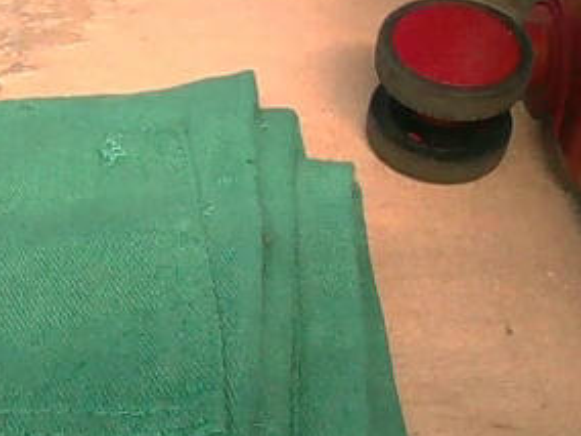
Please report the distance between the lens and the surface at [537, 246]. Reply in plain English.
=> 27.8cm, roughly.
Need depth of the surface at [64, 191] from the camera. Reply in plain English.
=> Maybe 24.9cm.
whats closer to the camera the surface at [473, 144] or the surface at [72, 33]
Reply in plain English.
=> the surface at [473, 144]
Tell me how far into the scene the surface at [457, 369] sits, measured from the camera. Reply in plain English.
=> I'd say 23.9cm.
